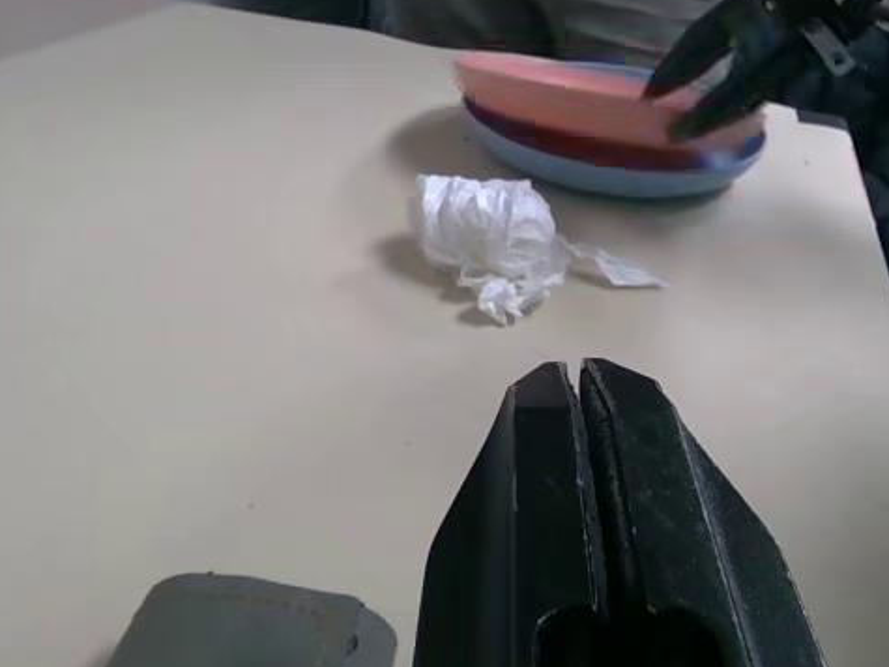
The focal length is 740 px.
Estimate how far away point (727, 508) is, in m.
0.07
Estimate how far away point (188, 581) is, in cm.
16.6
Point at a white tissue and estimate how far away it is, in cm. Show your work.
Location: (487, 233)
Edges: (483, 312), (551, 218)
Span in pixels = sqrt((551 - 483)^2 + (312 - 218)^2) = 116 px
Real span: about 5.0 cm
Depth = focal length * real span / span in pixels = 740 * 5.0 / 116 = 31.9 cm
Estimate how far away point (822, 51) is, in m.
0.32
